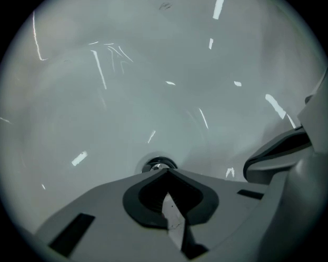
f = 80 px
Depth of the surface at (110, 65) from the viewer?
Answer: ~5.5 inches
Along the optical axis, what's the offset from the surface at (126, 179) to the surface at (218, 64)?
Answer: ~2.7 inches
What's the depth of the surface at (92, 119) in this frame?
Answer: ~4.8 inches
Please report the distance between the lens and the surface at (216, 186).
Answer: ~2.1 inches
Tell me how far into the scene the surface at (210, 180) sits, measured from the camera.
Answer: ~2.5 inches
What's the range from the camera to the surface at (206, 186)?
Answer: ~2.2 inches
